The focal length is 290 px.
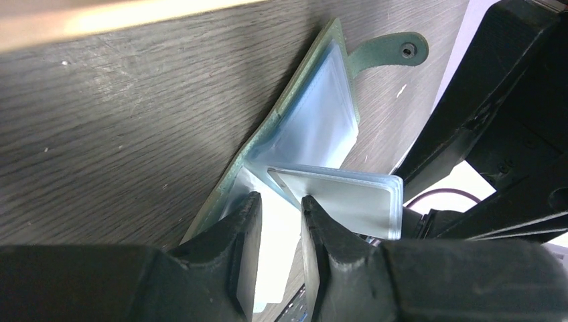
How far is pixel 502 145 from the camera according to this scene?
0.480ft

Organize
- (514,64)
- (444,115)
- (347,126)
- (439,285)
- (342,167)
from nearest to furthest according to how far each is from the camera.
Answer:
(439,285)
(514,64)
(444,115)
(347,126)
(342,167)

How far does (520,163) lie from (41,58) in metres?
0.189

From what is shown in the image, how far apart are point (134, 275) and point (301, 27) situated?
127 millimetres

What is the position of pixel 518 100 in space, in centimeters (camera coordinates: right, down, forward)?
(10.6, -2.8, 12.9)

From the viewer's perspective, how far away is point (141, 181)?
0.308ft

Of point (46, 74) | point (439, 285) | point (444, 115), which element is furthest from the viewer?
point (444, 115)

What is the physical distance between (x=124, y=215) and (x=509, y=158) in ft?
0.577

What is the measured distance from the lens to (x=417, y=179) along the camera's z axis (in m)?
0.150

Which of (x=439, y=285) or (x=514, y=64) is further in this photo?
(x=514, y=64)

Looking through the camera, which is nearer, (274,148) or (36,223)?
(36,223)

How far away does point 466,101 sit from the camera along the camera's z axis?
0.128m

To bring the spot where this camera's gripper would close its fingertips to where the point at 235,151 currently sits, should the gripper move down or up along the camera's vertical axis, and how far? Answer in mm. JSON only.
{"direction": "up", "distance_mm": 23}

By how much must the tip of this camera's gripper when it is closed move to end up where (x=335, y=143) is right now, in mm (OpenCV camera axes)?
(37, -31, 46)

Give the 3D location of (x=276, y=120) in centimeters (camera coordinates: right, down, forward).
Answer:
(-0.4, -2.0, 13.7)

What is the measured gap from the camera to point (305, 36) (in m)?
0.137

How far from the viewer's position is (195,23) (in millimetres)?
88

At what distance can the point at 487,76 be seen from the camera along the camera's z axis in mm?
120

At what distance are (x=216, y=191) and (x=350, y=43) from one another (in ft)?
0.404

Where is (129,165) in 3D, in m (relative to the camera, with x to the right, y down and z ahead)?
(-0.047, 0.001, 0.088)

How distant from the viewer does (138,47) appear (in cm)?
7.7

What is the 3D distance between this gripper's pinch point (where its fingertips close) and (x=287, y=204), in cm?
2.3

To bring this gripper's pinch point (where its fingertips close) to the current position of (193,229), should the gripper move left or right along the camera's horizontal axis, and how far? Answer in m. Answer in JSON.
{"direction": "left", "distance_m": 0.036}

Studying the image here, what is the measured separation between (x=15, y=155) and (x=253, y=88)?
0.080 meters

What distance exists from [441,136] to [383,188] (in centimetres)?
4.6

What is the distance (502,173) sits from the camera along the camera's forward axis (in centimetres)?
15.3
